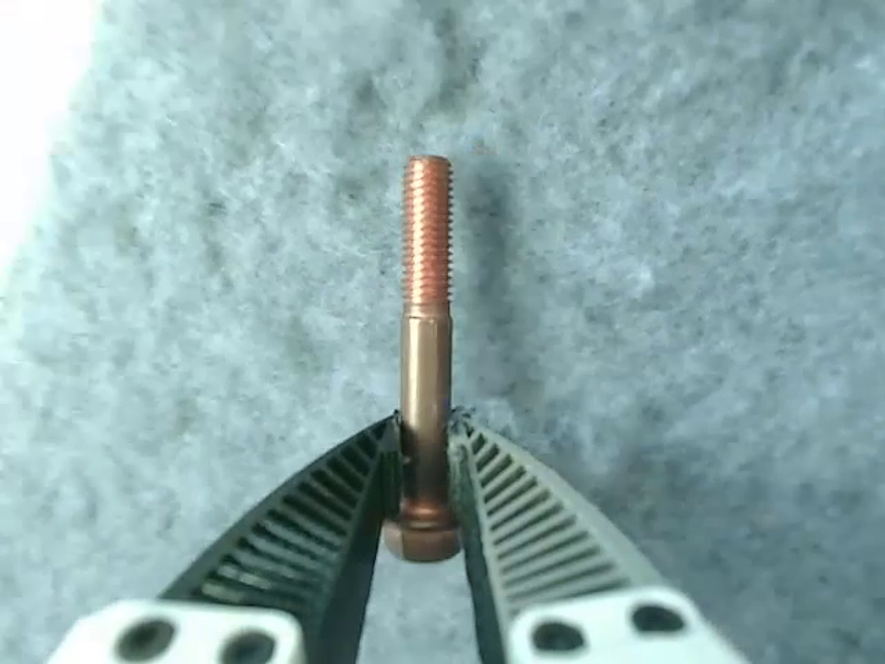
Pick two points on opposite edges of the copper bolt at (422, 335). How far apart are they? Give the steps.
Actual size ≈ 7.6 cm
Edges: (422, 157), (422, 560)
Size in pixels = 560 − 157 = 403 px
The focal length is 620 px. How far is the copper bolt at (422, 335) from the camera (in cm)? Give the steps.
Depth = focal length × actual size / size in pixels = 620 × 7.6 / 403 = 11.7 cm
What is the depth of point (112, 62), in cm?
14.4
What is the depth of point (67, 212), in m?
0.155
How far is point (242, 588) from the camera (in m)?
0.077
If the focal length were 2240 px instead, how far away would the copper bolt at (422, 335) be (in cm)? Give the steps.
Depth = focal length × actual size / size in pixels = 2240 × 7.6 / 403 = 42.2 cm
